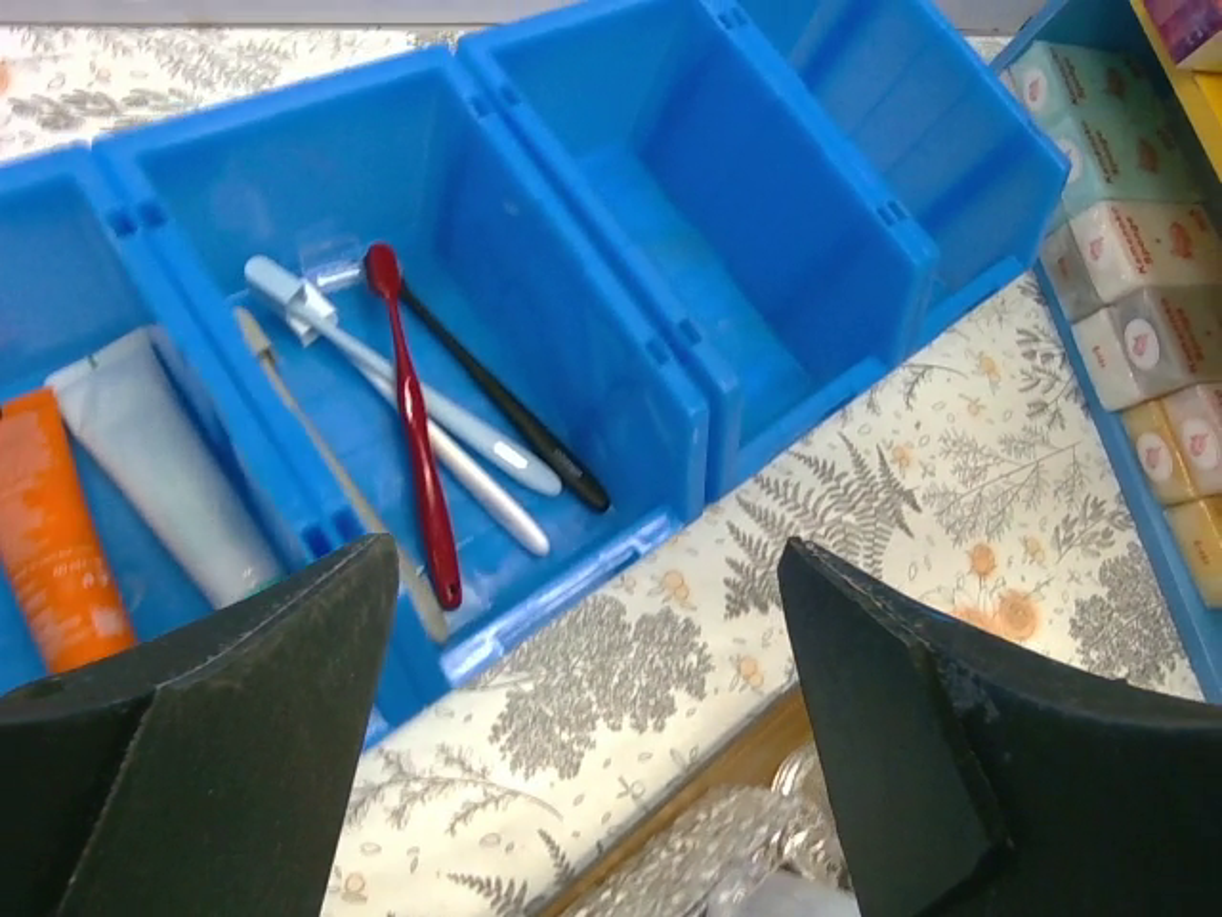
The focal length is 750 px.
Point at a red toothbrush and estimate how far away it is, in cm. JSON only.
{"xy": [384, 276], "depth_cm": 37.0}
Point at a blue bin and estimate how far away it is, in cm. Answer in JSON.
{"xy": [760, 239], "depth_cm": 44.4}
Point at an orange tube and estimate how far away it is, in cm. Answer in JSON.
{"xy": [69, 600], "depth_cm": 28.8}
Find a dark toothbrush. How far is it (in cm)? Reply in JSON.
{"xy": [545, 444], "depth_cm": 39.1}
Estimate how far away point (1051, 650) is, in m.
0.460
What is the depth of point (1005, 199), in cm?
47.2
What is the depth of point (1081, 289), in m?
0.533
